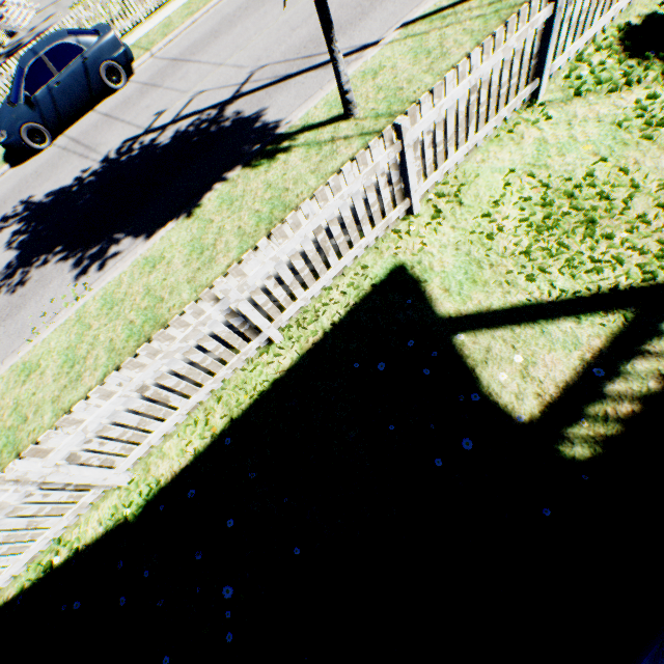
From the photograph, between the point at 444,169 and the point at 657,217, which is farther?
the point at 444,169

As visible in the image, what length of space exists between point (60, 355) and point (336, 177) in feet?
17.4

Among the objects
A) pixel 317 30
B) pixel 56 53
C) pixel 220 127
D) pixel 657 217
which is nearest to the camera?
pixel 657 217

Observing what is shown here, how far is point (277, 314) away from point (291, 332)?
0.35m

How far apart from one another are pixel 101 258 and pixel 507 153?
731 cm

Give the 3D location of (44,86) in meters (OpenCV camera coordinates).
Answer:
(-8.35, -7.12, 9.63)

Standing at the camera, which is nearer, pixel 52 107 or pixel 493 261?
pixel 493 261

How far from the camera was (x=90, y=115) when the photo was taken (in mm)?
10500

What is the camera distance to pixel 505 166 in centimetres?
439

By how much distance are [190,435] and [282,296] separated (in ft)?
6.77

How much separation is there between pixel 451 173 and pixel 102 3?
54.0 ft

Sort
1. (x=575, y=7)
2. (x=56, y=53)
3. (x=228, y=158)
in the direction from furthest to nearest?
(x=56, y=53), (x=228, y=158), (x=575, y=7)

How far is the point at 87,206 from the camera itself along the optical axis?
7.71 m

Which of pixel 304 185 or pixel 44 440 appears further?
pixel 304 185

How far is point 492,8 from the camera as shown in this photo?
233 inches

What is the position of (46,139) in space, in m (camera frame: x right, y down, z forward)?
(-8.83, -5.95, 10.26)

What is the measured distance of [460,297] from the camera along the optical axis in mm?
3773

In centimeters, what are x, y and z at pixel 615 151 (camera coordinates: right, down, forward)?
(339, -215, 397)

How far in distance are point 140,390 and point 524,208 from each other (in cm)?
479

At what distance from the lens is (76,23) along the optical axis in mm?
12398

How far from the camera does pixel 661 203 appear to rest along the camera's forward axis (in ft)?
11.4

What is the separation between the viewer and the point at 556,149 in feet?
13.9

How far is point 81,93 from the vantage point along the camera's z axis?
10.1m
